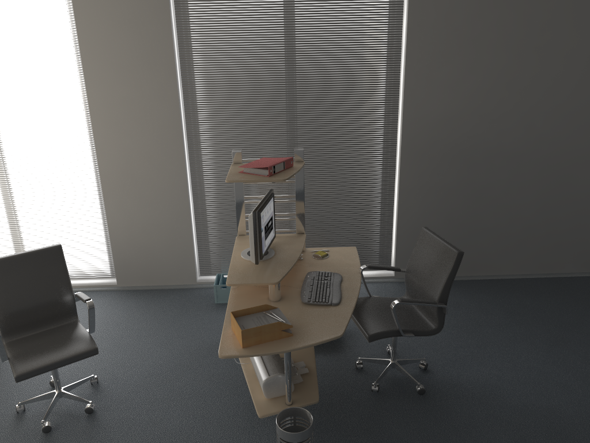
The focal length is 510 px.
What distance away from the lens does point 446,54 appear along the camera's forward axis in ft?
14.6

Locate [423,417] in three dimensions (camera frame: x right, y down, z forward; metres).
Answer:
(0.84, 1.29, 3.36)

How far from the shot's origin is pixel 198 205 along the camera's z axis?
4945mm

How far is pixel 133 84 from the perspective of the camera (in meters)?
4.47

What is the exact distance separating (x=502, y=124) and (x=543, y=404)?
246 centimetres

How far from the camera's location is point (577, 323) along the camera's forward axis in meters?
4.38

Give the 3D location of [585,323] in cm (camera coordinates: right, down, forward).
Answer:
(248, 88, 437)

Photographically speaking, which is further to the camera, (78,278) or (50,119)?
(78,278)

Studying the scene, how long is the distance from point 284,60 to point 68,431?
131 inches

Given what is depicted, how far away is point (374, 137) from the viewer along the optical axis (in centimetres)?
476

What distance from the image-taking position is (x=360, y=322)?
3468 millimetres

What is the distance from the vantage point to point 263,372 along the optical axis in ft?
10.4

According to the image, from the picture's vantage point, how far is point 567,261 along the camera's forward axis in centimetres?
517

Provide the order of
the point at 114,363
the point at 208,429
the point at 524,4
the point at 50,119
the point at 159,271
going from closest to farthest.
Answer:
the point at 208,429
the point at 114,363
the point at 524,4
the point at 50,119
the point at 159,271

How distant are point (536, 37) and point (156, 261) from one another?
13.3 ft

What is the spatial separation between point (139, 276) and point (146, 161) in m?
1.19

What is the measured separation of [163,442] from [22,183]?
9.67 feet

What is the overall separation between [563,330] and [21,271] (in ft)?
13.8

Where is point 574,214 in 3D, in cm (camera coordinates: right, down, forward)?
(274, -6, 500)

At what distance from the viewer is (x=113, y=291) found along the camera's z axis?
16.8 feet

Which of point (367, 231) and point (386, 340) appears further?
point (367, 231)

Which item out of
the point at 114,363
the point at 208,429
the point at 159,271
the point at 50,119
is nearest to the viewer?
the point at 208,429

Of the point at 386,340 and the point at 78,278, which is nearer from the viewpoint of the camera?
the point at 386,340
